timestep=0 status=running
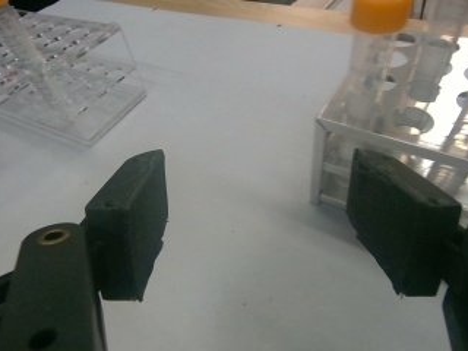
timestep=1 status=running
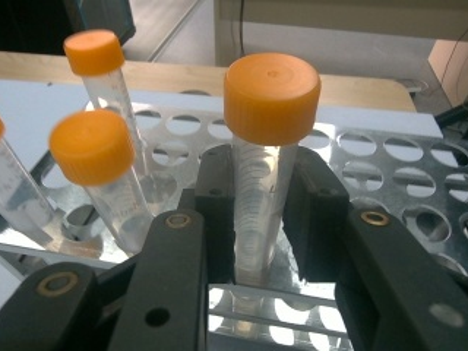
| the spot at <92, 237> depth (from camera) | 5.0 inches |
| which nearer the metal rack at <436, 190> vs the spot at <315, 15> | the metal rack at <436, 190> |
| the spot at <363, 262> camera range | 2.5 inches |
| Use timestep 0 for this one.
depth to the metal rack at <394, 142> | 5.6 inches |
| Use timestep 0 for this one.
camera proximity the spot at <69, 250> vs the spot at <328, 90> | the spot at <69, 250> |
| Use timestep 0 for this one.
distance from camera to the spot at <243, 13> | 18.1 inches |
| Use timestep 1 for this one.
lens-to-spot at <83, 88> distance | 13.4 inches |
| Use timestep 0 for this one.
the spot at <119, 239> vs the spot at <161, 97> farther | the spot at <161, 97> |
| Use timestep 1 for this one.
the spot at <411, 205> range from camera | 5.4 inches |
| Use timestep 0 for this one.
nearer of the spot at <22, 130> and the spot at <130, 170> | the spot at <130, 170> |
